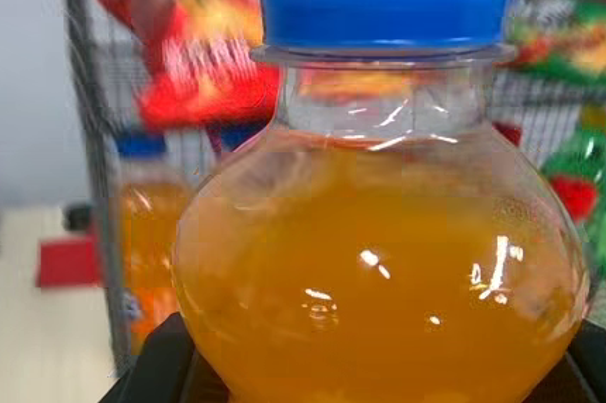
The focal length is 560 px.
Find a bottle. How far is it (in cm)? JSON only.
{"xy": [382, 279], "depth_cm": 6.4}
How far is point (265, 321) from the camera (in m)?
0.07
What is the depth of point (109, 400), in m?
0.07
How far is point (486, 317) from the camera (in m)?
0.06
